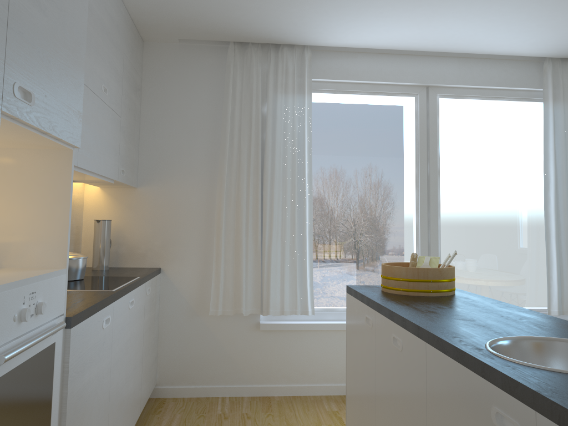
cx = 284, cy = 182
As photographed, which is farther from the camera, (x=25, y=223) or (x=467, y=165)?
(x=467, y=165)

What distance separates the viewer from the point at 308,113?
3902 millimetres

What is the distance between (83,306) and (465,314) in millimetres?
1508

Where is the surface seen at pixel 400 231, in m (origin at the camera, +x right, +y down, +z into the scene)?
(0.95, 0.40, 4.01)

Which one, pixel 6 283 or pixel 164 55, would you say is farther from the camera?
pixel 164 55

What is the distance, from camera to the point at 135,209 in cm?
374

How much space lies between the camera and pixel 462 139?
4.12 meters

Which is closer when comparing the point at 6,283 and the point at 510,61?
the point at 6,283

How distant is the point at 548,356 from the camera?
1490mm

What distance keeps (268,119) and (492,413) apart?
289cm

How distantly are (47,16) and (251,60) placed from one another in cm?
248

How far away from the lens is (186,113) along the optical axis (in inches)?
151

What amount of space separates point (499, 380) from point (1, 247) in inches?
63.3

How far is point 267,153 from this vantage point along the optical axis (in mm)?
3770

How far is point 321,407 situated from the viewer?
3.49m

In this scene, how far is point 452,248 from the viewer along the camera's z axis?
13.2 ft

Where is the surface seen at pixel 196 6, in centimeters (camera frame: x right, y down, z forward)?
(-58, -115, 321)

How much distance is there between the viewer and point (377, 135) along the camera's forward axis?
160 inches

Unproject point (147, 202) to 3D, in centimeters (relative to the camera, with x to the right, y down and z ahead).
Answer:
(-104, 15, 375)

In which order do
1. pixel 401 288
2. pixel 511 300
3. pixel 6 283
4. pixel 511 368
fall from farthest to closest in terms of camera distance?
pixel 511 300
pixel 401 288
pixel 6 283
pixel 511 368

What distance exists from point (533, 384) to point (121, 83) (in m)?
2.87

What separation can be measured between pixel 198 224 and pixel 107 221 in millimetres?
660

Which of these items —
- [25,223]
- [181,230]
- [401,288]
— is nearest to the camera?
[25,223]
